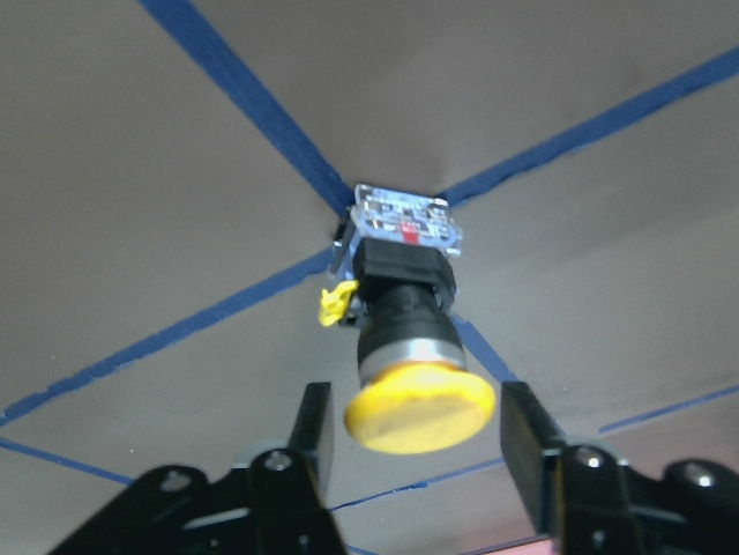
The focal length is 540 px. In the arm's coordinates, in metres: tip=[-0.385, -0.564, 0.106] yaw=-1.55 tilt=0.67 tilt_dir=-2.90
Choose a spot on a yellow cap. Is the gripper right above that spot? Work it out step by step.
Yellow cap: pixel (417, 411)
Going straight down, the gripper lands at: (418, 406)
Offset right in the image ~ -0.001 m
Offset up in the image ~ 0.008 m
Image right, in the arm's axes = (cos(yaw), sin(yaw)) = (cos(-1.55), sin(-1.55)) = (0.021, -1.000)
Image up, in the arm's axes = (-sin(yaw), cos(yaw)) = (1.000, 0.021)
Move = offset right * image right + offset up * image up = -0.001 * (0.021, -1.000) + 0.008 * (1.000, 0.021) = (0.008, 0.001) m
Target = tip + move = (-0.385, -0.564) + (0.008, 0.001) = (-0.377, -0.563) m
Length of the move = sqrt(0.008**2 + 0.001**2) = 0.008 m
Lined up (within 0.02 m)? 0.008 < 0.02, so yes
